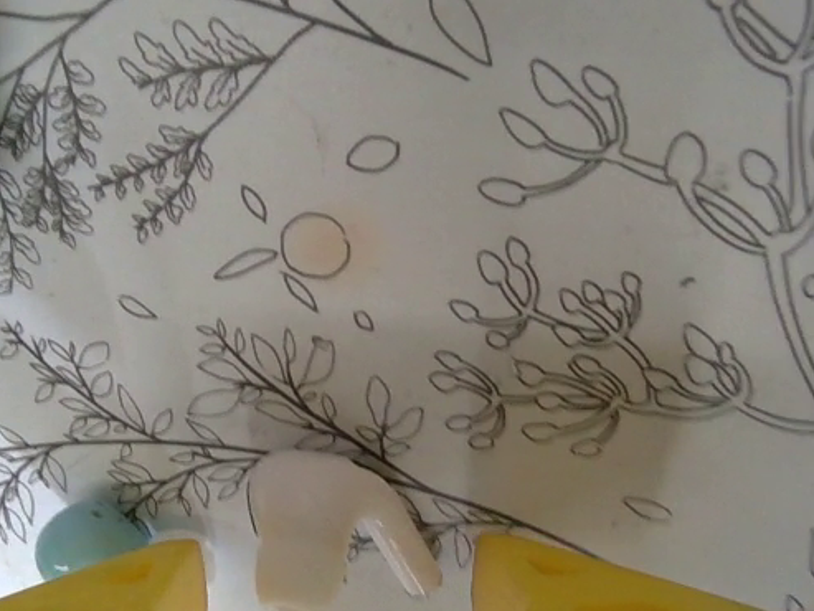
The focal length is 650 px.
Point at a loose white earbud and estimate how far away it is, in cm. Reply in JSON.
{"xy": [307, 535], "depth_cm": 9.2}
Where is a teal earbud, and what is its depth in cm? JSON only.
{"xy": [85, 535], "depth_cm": 9.9}
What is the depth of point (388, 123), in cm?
7.5
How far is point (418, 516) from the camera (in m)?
0.097
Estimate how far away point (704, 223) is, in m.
0.073
